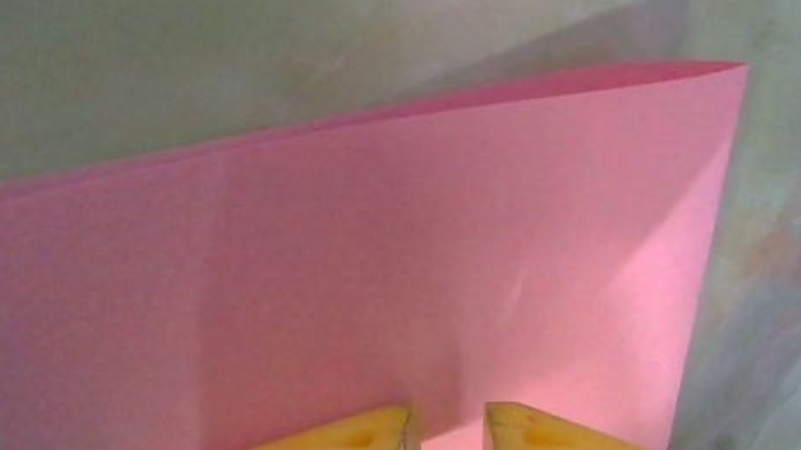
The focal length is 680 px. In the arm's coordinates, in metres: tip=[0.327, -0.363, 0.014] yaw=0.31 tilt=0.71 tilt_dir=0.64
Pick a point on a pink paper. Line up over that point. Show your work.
Pink paper: at (168, 311)
Where the gripper would land: (446, 392)
Offset right in the image ≈ -0.036 m
Offset up in the image ≈ 0.025 m
Image right, in the arm's axes = (cos(yaw), sin(yaw)) = (cos(0.31), sin(0.31)) = (0.952, 0.305)
Image up, in the arm's axes = (-sin(yaw), cos(yaw)) = (-0.305, 0.952)
Move = offset right × image right + offset up × image up = -0.036 × (0.952, 0.305) + 0.025 × (-0.305, 0.952) = (-0.042, 0.013) m
Target = tip + move = (0.327, -0.363) + (-0.042, 0.013) = (0.285, -0.350) m
Distance to move = √((-0.042)² + 0.013²) = 0.044 m
Lined up before the move (within 0.02 m)? 0.044 ≥ 0.02, so no
